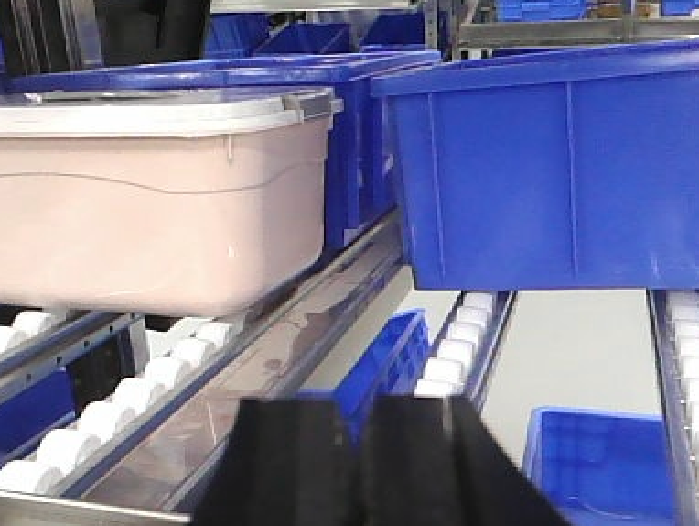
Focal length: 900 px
Which of the spot at (458, 385) or the spot at (88, 460) is the shorter distance from the camera? Tell me briefly. Answer: The spot at (88, 460).
For this image, determine the depth of the spot at (247, 314). Answer in a sentence. Answer: The camera is 66.3 centimeters from the spot at (247, 314).
Compared with the spot at (666, 308), is the spot at (440, 471) closer to the camera? Answer yes or no. Answer: yes
